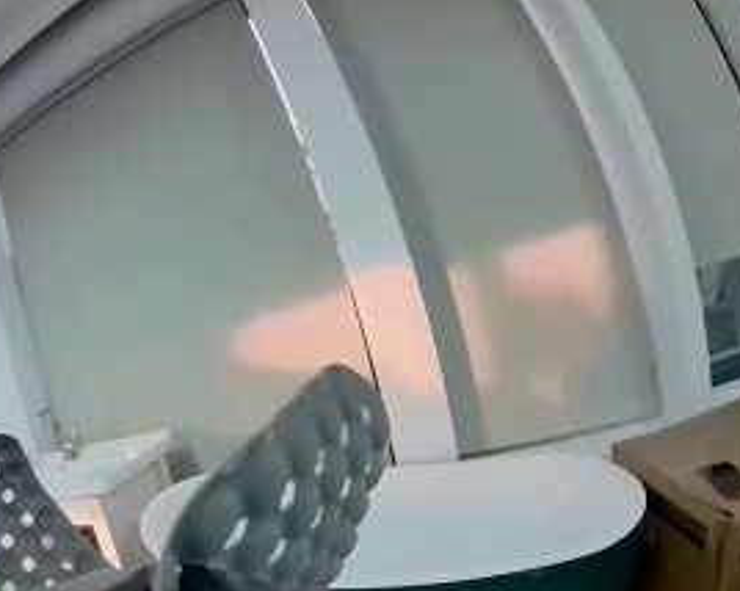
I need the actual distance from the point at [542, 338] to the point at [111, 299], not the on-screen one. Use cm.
It comes to 173.0 centimeters.
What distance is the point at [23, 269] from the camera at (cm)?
Roughly 159.7 centimeters from the viewpoint.
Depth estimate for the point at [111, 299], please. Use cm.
Depth: 158.6 centimeters.
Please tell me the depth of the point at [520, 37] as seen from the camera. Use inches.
The depth is 63.3 inches.
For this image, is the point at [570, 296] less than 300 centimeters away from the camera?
yes
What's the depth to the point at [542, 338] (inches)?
Looks like 62.3 inches.
